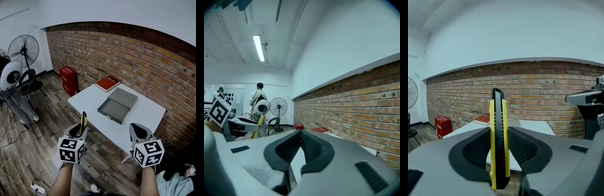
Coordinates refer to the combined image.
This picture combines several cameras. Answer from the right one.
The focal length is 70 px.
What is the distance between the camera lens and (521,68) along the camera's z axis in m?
0.787

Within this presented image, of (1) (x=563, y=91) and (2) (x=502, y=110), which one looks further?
(1) (x=563, y=91)

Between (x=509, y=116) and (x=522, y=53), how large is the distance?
700 millimetres

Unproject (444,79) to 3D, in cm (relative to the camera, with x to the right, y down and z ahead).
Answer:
(-123.0, -35.3, 111.4)

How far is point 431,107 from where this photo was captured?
133.5 cm

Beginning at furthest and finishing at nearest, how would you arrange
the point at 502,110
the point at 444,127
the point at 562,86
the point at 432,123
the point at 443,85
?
the point at 432,123 > the point at 443,85 > the point at 444,127 > the point at 562,86 > the point at 502,110

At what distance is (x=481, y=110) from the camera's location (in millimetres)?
946

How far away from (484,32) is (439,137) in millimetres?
2045

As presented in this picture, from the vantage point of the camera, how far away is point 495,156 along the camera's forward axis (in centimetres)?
9.3

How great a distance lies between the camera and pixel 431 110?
4.405ft

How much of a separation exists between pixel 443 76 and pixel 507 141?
5.595 feet

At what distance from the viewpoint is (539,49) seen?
588mm

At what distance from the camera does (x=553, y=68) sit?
0.706m

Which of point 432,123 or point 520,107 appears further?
point 432,123

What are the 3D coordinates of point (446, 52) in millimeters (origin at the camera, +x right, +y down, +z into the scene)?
(-1045, -803, 877)

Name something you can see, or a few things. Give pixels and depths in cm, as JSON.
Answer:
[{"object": "yellow knife", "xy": [499, 129], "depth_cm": 10.2}]

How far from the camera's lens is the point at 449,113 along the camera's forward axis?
112.1 centimetres

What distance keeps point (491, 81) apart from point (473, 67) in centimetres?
37.5
